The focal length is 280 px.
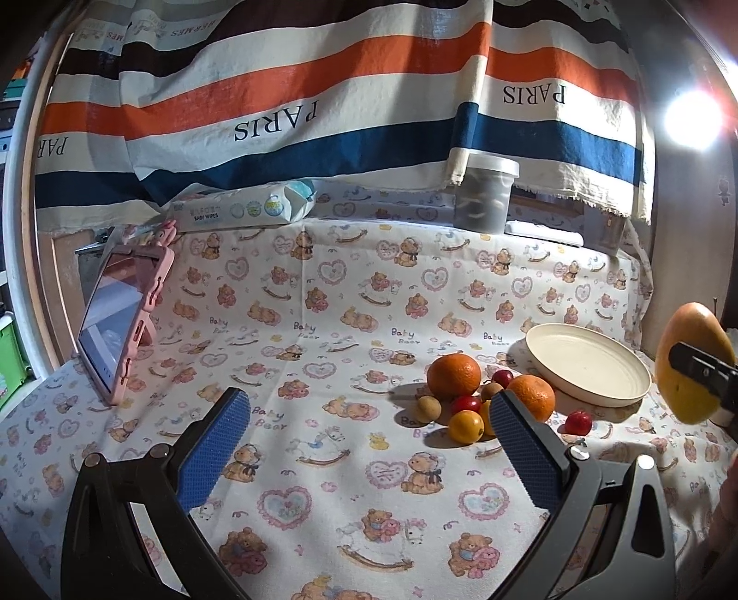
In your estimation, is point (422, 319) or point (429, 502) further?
point (422, 319)

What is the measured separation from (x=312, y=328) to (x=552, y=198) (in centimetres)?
59.3

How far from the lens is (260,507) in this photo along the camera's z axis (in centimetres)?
13.9

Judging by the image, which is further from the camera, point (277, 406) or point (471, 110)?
point (471, 110)

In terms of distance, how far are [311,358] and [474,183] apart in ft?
1.001

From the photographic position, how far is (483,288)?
364 millimetres

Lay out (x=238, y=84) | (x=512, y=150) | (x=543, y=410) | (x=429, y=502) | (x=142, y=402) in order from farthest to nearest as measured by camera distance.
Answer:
(x=512, y=150) → (x=238, y=84) → (x=142, y=402) → (x=543, y=410) → (x=429, y=502)

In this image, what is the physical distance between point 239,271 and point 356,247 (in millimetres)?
163

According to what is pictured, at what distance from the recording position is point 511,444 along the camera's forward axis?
0.276 feet

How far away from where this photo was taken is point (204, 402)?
22.9 cm

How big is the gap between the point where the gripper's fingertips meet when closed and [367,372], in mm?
173

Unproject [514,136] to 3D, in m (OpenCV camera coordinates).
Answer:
(0.239, -0.278, 0.353)

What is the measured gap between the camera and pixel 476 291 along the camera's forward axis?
14.36 inches

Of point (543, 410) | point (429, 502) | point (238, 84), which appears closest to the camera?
point (429, 502)

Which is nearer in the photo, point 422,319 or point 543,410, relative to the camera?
point 543,410

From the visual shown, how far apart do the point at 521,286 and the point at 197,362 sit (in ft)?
1.447

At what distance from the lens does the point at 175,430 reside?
18.7 cm

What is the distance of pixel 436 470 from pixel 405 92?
0.429 meters

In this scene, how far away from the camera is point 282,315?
1.234 feet

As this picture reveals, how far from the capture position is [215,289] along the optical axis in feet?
1.192

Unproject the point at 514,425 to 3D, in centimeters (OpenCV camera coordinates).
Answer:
(5.2, 4.1, 8.4)

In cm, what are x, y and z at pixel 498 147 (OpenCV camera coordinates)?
(21.5, -26.4, 37.3)

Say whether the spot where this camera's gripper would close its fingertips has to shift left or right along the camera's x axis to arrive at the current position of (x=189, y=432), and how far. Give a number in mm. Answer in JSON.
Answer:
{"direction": "left", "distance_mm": 57}

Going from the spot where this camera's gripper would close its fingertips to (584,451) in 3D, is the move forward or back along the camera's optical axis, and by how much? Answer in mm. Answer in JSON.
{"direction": "back", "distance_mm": 74}

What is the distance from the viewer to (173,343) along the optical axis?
0.338 metres

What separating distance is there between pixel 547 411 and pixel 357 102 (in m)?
0.407

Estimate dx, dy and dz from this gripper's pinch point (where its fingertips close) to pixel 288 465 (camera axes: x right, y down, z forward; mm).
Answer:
(-57, 79, 46)
